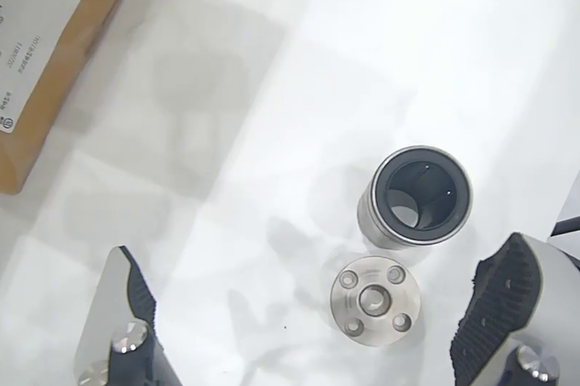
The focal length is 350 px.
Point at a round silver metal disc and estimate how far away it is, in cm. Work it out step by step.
Pixel: (375, 300)
Edges: (330, 301), (420, 301)
Apparent span = 420 − 330 = 90 px
True span ≈ 5.7 cm
Depth = focal length × true span ÷ apparent span = 350 × 5.7 ÷ 90 = 22.2 cm
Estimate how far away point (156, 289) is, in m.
0.246
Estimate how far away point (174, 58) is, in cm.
26.2
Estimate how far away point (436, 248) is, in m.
0.237
